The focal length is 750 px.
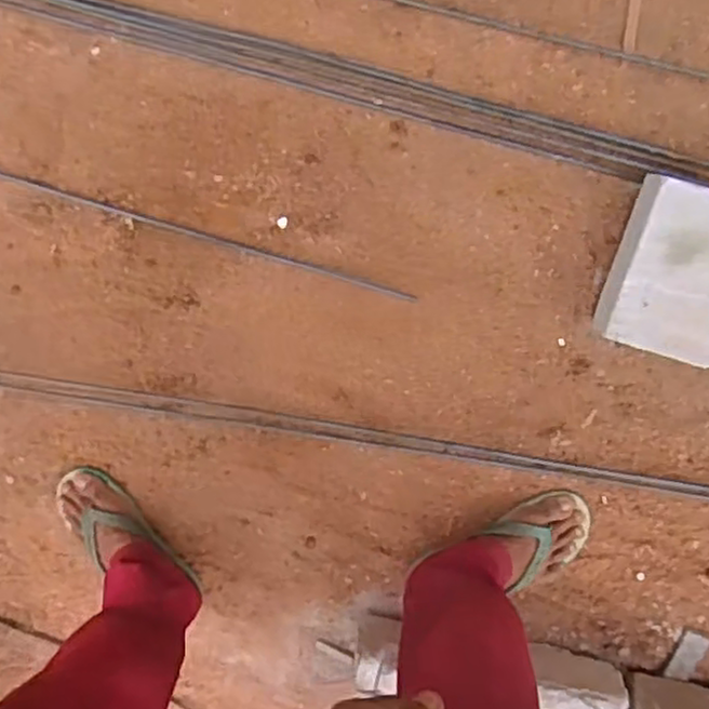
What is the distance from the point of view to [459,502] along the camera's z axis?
3.380 feet

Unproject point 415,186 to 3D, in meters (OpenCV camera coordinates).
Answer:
(0.076, -0.210, 0.926)

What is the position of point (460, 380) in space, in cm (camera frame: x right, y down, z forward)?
(13.8, 3.3, 98.5)

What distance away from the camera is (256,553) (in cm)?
106.8

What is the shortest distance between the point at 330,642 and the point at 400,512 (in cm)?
22.6

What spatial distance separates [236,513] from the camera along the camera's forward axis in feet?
3.48

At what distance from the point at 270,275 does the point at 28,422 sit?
40.4 cm

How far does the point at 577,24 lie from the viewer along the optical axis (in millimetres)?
880

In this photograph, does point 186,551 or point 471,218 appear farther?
point 186,551

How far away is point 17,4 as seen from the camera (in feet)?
3.06

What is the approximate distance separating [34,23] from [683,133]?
82.6 cm

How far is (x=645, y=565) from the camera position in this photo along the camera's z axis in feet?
3.36

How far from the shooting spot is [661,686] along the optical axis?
991 mm

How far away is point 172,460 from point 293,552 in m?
0.21

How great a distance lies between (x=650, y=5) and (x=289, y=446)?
70.8 centimetres

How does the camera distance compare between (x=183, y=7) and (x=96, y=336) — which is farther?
(x=96, y=336)

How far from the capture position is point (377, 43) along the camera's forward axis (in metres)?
0.89

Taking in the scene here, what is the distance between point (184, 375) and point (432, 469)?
35.6 centimetres

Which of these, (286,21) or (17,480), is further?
(17,480)

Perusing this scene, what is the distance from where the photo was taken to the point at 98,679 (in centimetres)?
75.0

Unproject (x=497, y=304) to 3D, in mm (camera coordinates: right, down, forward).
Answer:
(181, -65, 953)
